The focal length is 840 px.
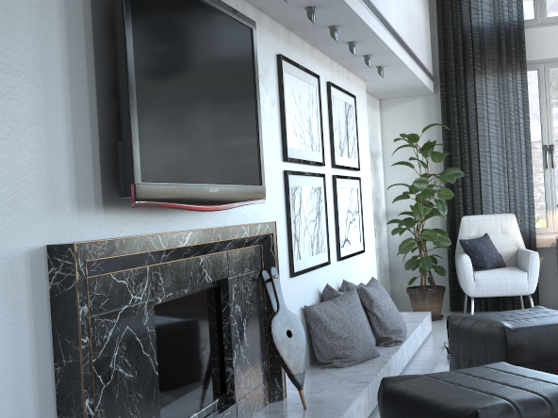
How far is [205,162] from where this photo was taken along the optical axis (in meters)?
2.75

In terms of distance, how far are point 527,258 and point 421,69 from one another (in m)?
1.66

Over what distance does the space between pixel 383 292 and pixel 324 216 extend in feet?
2.03

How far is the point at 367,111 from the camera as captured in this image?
22.6ft

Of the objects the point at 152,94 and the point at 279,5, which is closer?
the point at 152,94

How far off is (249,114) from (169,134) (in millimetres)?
774

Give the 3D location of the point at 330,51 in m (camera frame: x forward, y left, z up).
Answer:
(4.97, -0.30, 0.94)

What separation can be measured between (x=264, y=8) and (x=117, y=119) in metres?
1.57

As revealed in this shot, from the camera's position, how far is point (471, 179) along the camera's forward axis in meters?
7.14

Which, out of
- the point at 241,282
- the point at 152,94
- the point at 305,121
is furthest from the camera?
the point at 305,121

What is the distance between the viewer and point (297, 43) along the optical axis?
4.45 meters

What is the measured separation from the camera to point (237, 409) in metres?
3.16

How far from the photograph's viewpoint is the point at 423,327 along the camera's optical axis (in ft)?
18.8

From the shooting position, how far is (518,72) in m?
7.01

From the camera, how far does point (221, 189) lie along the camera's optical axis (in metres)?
2.86

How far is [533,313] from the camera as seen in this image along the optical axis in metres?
4.23

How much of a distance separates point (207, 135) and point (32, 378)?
3.68ft

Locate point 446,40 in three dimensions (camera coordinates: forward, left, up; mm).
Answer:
(7184, -1426, 1444)

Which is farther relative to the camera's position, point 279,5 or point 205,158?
point 279,5

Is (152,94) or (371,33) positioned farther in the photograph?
(371,33)

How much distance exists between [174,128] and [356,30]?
2146 millimetres

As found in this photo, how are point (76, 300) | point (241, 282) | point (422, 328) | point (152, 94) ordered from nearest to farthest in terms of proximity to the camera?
point (76, 300), point (152, 94), point (241, 282), point (422, 328)

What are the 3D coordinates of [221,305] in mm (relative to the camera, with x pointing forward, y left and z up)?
(3176, 221, -368)
